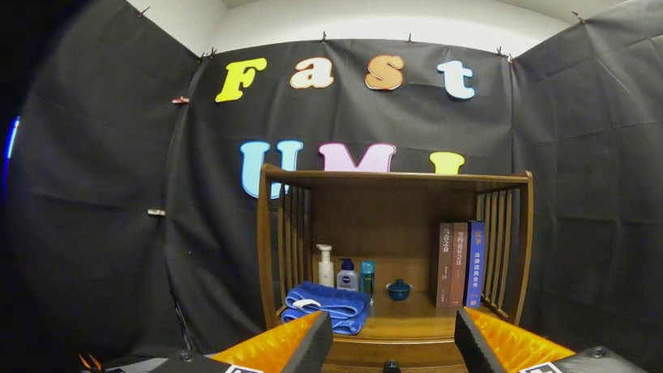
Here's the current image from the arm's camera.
The camera sees the teal bottle at (367,277) at a depth of 0.664m.
Relative to the camera, the small blue lidded pot at (399,289) sits at a depth of 0.659m.
Taking depth into account, the folded blue towel at (326,306) and the closed drawer at (357,369) are 0.182m apart.
From the look of it, the spot at pixel (426,131) is 1.197m from the camera.
Taking depth into account, the teal bottle at (367,277) and the small blue lidded pot at (399,289) are 0.099m apart.
In terms of distance to the camera, between the spot at pixel (238,73) and the spot at pixel (408,339) the larger belongs to the spot at pixel (238,73).
In this image, the depth of the closed drawer at (357,369) is roughly 0.444m.
The folded blue towel at (326,306) sits deeper in the scene than the spot at pixel (351,340), by 0.071m.
